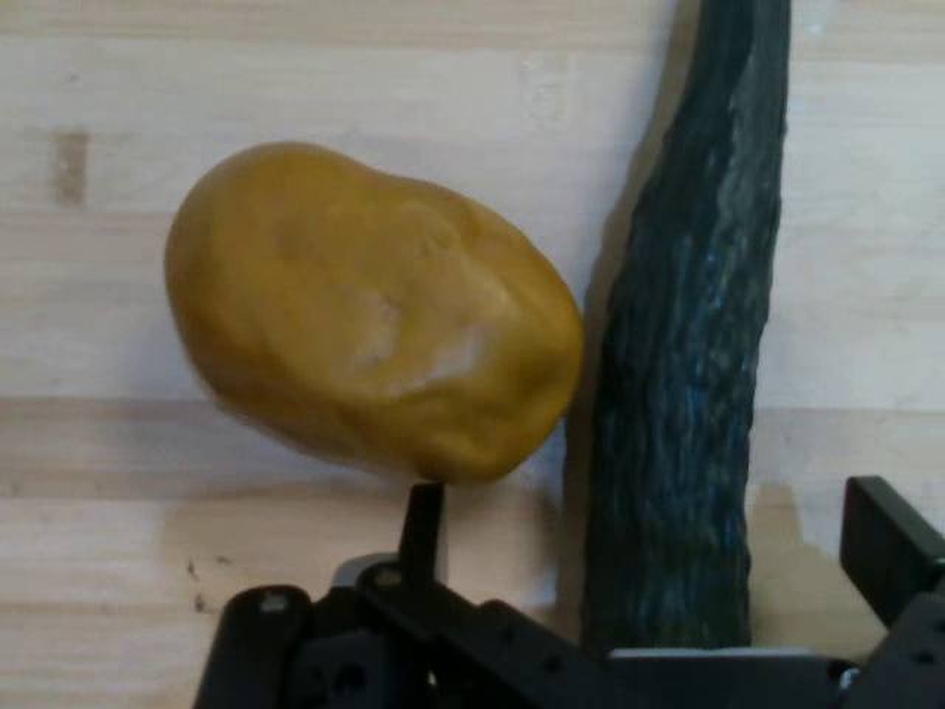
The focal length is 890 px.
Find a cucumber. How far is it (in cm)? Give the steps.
Pixel: (685, 370)
Edges: (609, 318), (763, 329)
Apparent size = sqrt((763 - 609)^2 + (329 - 318)^2) = 154 px
True size: about 3.4 cm
Distance = focal length * true size / apparent size = 890 * 3.4 / 154 = 19.6 cm
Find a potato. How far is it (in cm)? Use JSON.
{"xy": [369, 309], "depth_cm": 16.8}
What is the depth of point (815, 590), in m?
0.216
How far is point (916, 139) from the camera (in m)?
0.243
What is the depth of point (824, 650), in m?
0.213
